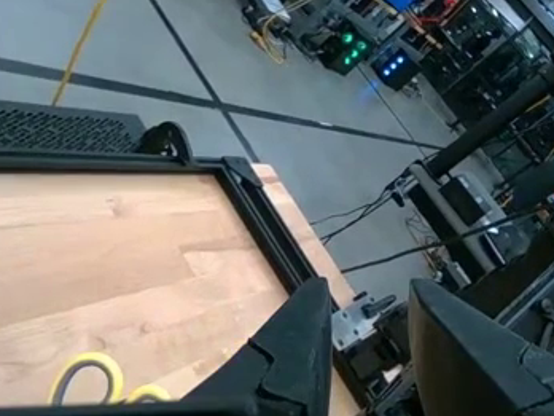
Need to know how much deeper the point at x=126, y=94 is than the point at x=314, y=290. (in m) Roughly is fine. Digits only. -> 2.4
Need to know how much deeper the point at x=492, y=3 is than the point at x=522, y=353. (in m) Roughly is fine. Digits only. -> 4.4
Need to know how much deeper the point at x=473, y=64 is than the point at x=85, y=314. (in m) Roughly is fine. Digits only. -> 4.2
